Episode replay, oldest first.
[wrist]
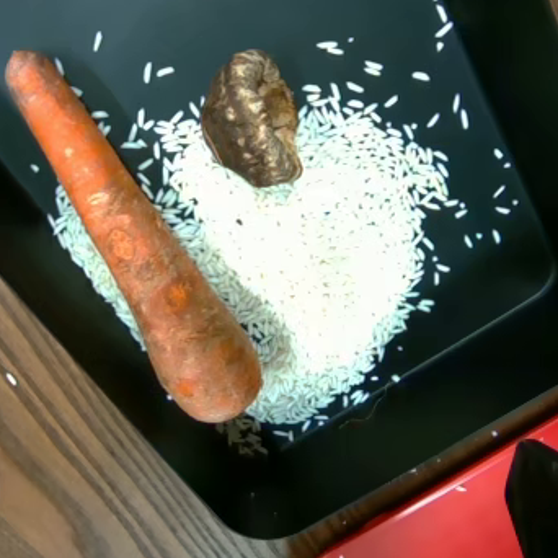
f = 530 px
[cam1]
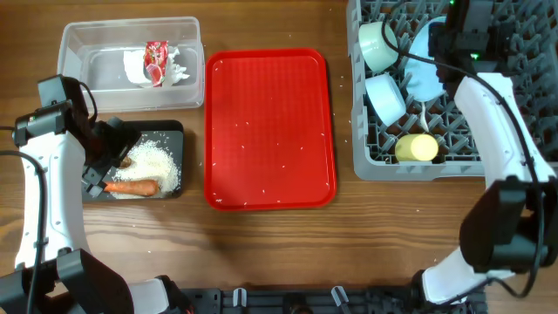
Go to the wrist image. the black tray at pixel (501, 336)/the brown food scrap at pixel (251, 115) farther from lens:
The black tray
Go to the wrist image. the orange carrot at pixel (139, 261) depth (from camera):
7 inches
